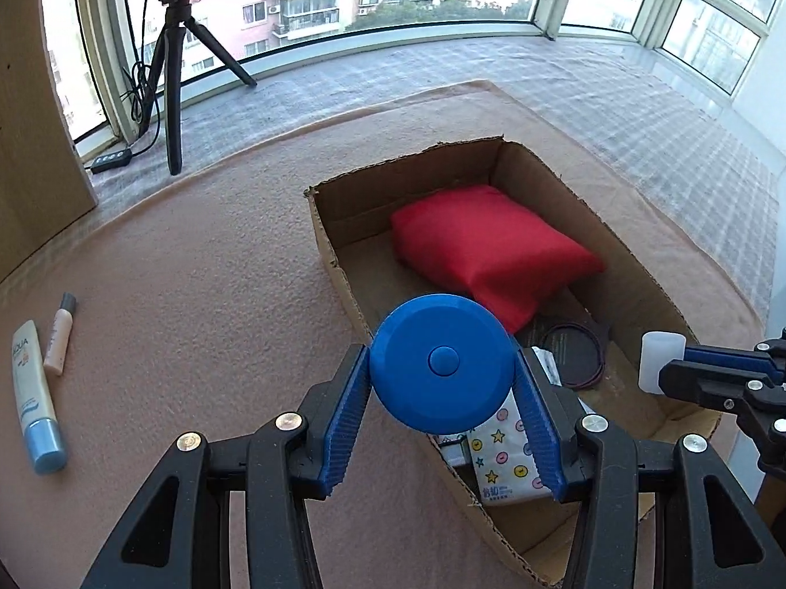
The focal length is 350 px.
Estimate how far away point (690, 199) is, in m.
0.406
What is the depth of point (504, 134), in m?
0.398
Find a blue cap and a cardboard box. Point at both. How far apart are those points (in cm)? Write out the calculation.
Blue cap: pixel (441, 357), depth ≈ 11.4 cm
Cardboard box: pixel (352, 207), depth ≈ 24.2 cm
Offset in the image plane ≈ 9.4 cm
Depth offset = 24.2 - 11.4 = 12.8 cm
Total distance = sqrt(offset in the image plane^2 + depth offset^2) = sqrt(9.4^2 + 12.8^2) = 15.9 cm
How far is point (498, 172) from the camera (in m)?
0.297
